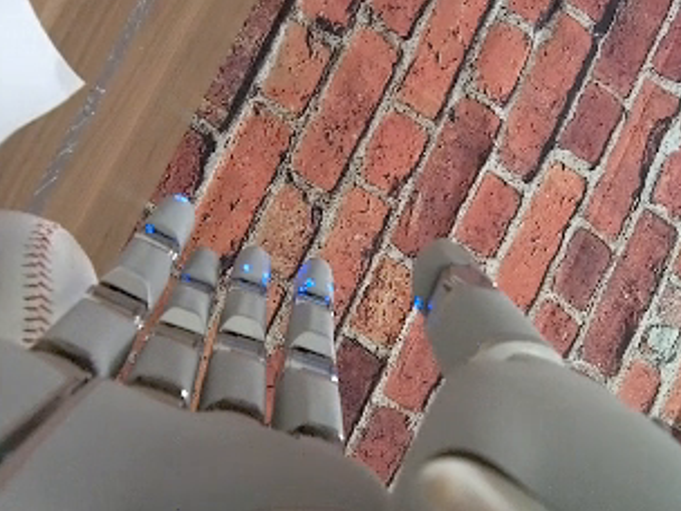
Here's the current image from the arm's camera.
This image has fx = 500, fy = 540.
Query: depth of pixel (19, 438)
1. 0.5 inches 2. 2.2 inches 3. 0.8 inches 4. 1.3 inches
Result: 2
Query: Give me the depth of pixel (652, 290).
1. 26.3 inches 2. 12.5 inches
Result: 1
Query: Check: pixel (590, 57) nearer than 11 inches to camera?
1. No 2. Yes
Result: 1
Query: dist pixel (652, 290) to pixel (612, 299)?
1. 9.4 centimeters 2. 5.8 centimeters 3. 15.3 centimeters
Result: 2
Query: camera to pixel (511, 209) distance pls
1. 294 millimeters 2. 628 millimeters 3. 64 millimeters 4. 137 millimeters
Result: 2
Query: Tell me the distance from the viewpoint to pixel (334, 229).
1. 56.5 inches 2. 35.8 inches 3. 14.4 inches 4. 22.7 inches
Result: 4
